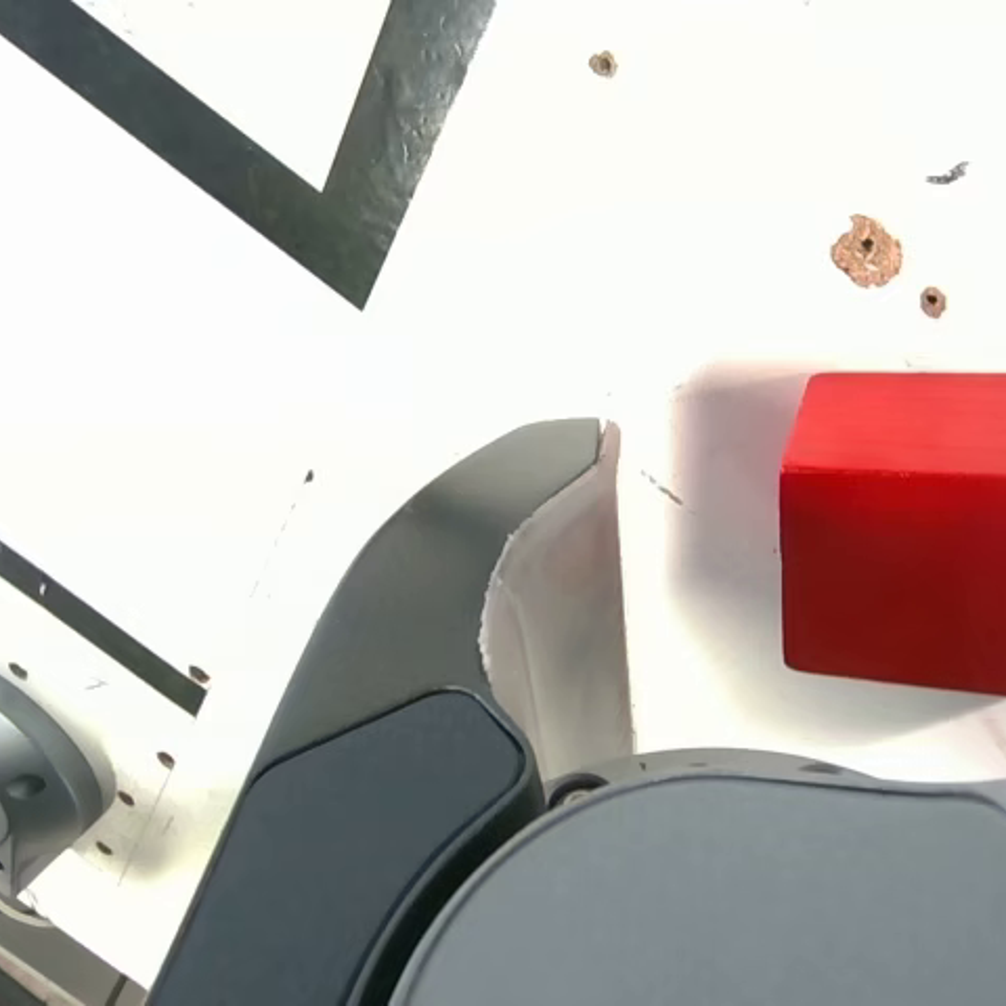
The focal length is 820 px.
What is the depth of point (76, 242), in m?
0.201
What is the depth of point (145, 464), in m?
0.234
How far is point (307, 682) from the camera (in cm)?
7.6
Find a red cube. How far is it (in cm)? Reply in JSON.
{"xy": [929, 483], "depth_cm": 11.2}
